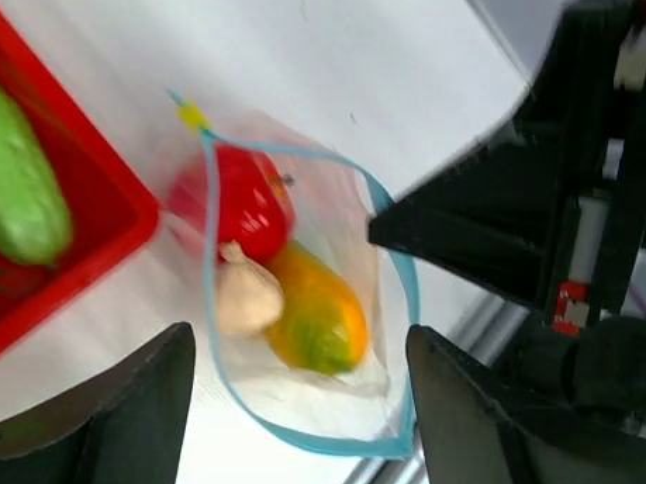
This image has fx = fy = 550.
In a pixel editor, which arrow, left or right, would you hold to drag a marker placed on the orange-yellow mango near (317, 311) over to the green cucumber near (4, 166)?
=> left
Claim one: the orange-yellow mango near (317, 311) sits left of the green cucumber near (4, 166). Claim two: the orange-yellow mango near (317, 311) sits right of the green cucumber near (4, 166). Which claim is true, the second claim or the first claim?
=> the second claim
